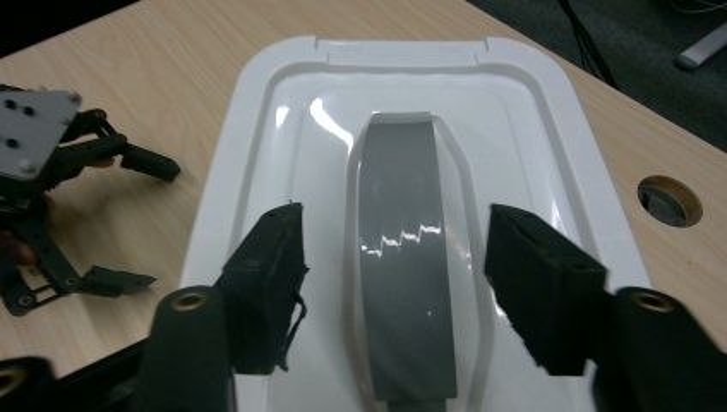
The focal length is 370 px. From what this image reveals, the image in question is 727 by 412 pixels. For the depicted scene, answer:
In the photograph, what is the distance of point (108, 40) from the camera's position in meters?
0.403

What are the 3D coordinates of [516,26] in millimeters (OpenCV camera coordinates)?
(592, -688, 1425)

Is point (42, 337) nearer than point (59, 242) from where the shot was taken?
Yes

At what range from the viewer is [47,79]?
0.374 m

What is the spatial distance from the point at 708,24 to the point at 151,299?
203.0cm

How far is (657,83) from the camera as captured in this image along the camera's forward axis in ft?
4.196

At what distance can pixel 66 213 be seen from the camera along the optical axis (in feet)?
0.976

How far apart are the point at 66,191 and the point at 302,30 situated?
0.906ft

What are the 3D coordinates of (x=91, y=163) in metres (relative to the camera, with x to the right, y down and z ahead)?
(-0.197, -0.030, 0.269)

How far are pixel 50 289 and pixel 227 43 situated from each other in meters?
0.286

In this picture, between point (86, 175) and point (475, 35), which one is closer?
point (86, 175)

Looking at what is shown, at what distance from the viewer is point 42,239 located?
0.226 metres

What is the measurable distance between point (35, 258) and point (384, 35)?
14.24 inches

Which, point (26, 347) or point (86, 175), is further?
point (86, 175)

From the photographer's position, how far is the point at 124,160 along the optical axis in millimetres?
285

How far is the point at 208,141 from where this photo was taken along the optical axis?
13.13 inches

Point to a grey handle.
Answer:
(407, 249)

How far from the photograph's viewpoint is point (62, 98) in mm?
209
